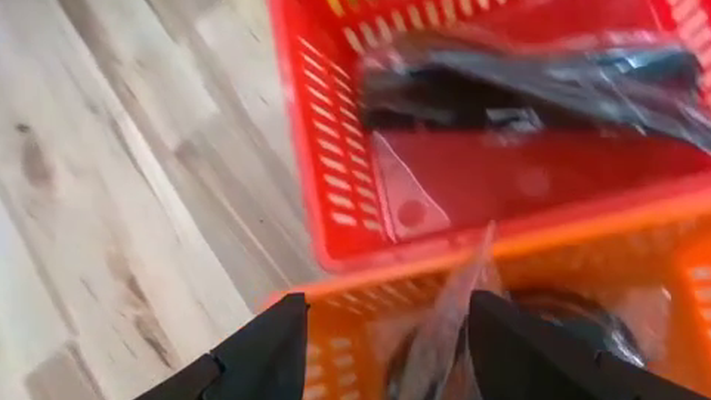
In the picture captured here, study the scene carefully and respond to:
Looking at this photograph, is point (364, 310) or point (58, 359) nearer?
point (364, 310)

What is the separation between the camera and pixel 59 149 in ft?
0.887

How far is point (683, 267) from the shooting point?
165 mm

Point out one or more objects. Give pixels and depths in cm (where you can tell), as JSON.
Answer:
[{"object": "clear wrapper", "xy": [436, 352]}, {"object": "orange basket", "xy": [695, 300], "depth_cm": 16.4}]

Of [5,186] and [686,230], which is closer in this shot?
[686,230]

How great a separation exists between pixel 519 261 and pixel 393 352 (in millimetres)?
75

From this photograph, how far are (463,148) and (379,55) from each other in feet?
0.174

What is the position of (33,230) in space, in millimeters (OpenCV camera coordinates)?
(-180, 17, 265)

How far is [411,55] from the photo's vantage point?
199mm

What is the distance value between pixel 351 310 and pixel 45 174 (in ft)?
0.676

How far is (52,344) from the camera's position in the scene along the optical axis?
0.813 ft

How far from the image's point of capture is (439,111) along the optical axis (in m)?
0.199

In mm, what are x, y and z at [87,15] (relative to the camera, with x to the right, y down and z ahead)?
(-155, -107, 283)

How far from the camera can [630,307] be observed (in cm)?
17.0

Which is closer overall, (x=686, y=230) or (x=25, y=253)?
(x=686, y=230)

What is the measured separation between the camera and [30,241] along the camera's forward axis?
26.5 centimetres

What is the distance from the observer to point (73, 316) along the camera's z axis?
0.247 m
